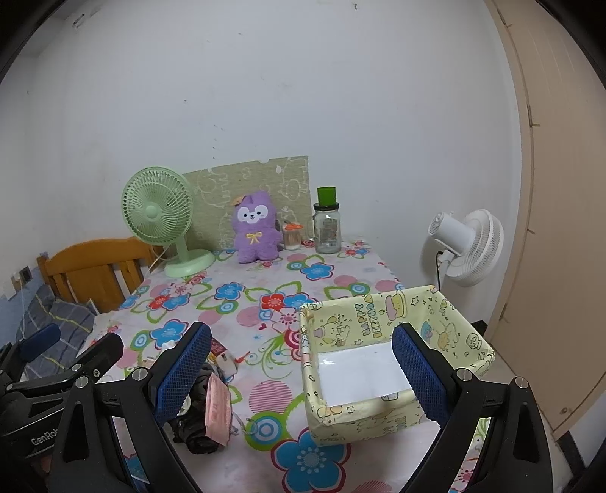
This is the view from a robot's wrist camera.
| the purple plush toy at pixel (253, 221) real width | 4.8 in. |
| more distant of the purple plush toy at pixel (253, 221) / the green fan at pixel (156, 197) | The purple plush toy. |
